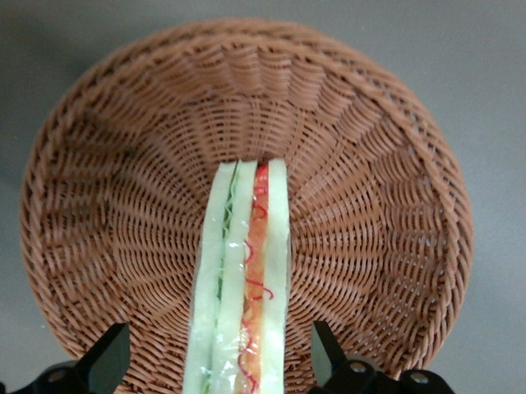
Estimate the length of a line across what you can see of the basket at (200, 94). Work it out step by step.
Physical size ~ 27.9 cm
Edges: (21, 206), (469, 206)
Size in the image = 469 - 21 = 448 px
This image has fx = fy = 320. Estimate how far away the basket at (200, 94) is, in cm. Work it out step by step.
Depth = focal length * physical size / size in the image = 320 * 27.9 / 448 = 19.9 cm
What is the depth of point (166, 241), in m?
0.247
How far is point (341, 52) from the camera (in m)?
0.170
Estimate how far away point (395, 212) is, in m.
0.225
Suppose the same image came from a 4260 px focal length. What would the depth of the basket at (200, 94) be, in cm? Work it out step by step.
Depth = focal length * physical size / size in the image = 4260 * 27.9 / 448 = 265.3 cm
